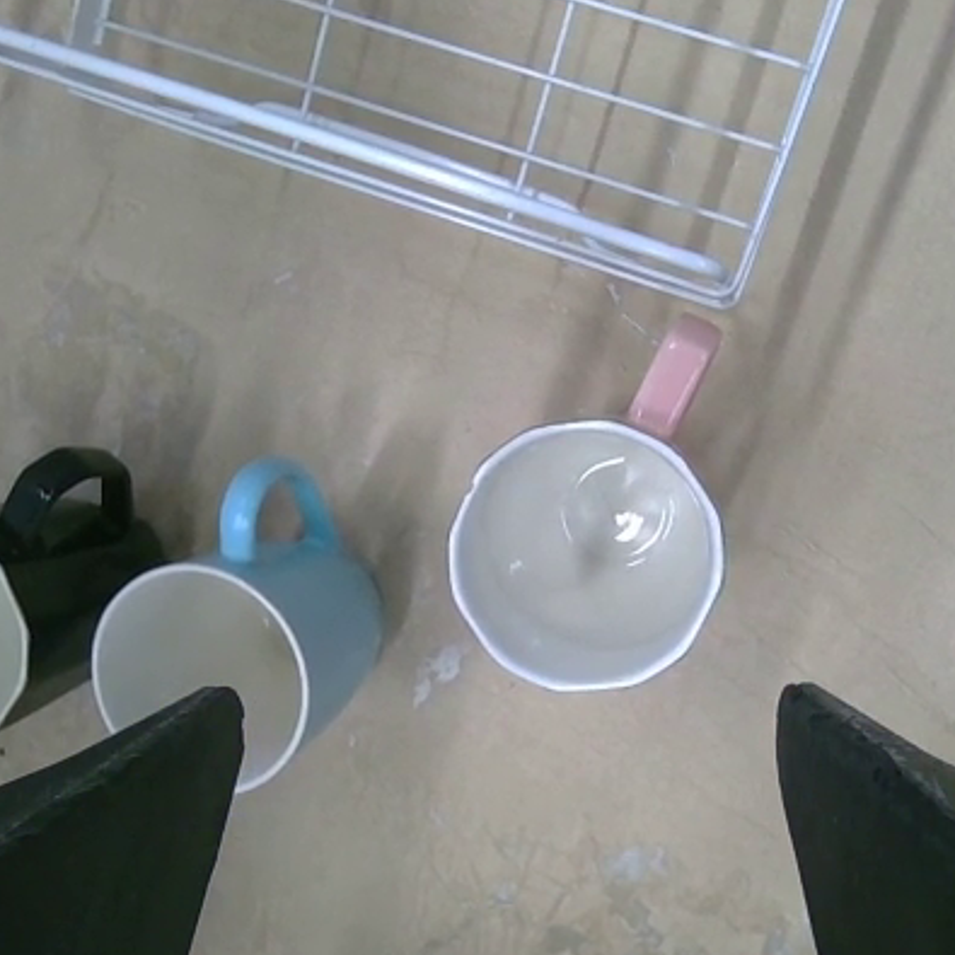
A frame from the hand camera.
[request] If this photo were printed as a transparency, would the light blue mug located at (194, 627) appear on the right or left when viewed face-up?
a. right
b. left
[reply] b. left
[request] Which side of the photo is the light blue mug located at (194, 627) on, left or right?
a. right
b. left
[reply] b. left
